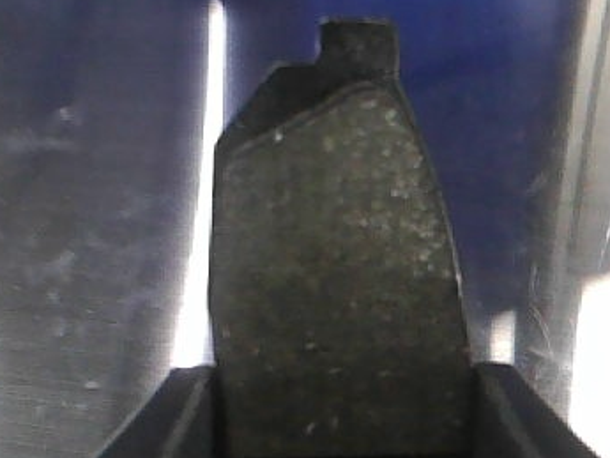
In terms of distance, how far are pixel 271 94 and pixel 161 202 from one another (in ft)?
0.767

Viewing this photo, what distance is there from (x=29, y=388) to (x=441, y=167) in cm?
17.3

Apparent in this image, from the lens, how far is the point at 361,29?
12.1 cm

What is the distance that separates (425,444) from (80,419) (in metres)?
0.214

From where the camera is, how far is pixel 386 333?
118mm

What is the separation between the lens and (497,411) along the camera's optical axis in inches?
4.27

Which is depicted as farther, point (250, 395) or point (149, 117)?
point (149, 117)

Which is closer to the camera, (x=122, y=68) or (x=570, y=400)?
(x=570, y=400)

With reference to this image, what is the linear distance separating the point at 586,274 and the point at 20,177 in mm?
224

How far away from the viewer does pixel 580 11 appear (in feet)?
1.230

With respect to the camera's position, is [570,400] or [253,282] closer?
[253,282]

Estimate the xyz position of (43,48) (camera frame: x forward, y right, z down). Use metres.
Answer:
(0.390, -0.115, -0.079)

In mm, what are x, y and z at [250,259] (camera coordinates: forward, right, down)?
(117, -7, 4)

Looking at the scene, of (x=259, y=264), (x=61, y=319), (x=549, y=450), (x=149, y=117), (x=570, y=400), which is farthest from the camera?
(x=149, y=117)

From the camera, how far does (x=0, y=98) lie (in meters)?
0.378

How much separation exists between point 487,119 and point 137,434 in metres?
0.275

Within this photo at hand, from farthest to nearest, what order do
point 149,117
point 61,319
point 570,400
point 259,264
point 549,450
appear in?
point 149,117
point 61,319
point 570,400
point 259,264
point 549,450

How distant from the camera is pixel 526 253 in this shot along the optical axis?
1.069 ft

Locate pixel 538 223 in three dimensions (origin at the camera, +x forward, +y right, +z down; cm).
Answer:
(33.1, 8.9, -0.2)

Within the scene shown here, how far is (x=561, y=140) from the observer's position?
0.346m

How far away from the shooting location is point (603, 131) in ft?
1.136

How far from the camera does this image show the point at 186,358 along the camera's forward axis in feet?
1.028
